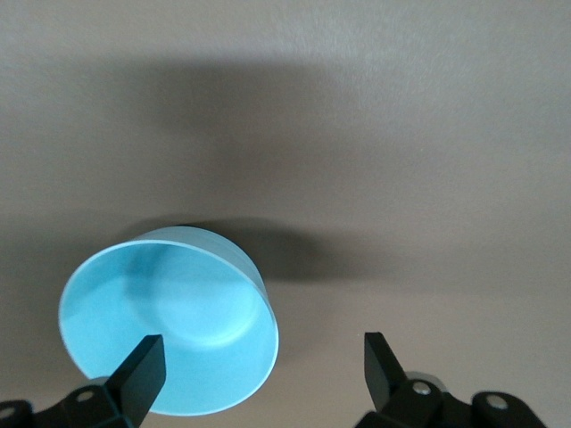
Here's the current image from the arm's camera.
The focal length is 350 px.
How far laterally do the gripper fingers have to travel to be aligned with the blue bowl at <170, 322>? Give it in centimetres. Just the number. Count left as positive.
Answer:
6.8
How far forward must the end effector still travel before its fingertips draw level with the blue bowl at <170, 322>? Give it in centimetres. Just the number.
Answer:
6.9
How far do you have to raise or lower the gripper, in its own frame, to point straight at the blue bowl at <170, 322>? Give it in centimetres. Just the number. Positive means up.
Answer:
-2.1
